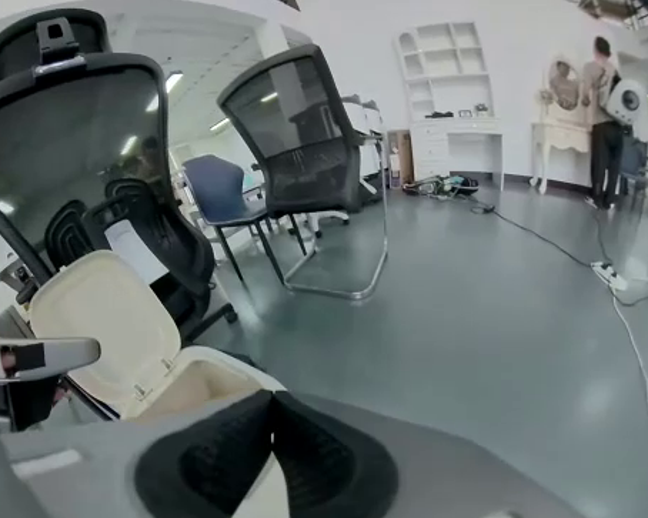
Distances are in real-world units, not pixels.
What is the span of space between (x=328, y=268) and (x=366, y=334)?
0.55m

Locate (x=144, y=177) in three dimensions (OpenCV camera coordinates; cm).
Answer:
(-44.6, -22.8, 42.3)

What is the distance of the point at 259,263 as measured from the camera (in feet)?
5.16

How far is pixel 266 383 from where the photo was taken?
0.25 m

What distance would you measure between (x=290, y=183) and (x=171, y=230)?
577 millimetres

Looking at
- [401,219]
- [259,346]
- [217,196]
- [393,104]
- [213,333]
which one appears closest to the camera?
[259,346]

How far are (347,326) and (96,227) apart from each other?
0.88 metres

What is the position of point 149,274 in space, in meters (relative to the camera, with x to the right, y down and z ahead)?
(-0.391, 0.028, 0.385)

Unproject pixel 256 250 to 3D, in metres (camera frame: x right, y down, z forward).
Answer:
(-0.587, -0.082, 1.820)

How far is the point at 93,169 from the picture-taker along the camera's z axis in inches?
11.66

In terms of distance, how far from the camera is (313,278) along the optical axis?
1228 mm

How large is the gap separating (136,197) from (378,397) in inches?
35.08

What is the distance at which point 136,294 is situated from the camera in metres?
0.26

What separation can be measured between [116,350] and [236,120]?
95.2cm

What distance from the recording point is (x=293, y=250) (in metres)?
1.66

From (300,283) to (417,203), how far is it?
1.53m

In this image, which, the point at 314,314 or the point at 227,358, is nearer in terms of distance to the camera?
the point at 227,358

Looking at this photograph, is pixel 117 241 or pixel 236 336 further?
pixel 236 336

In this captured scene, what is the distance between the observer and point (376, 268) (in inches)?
47.56

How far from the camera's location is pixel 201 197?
1138mm

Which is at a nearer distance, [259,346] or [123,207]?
[123,207]

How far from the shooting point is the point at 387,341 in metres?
0.77

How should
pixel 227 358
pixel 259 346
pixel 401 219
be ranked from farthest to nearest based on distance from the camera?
pixel 401 219, pixel 259 346, pixel 227 358
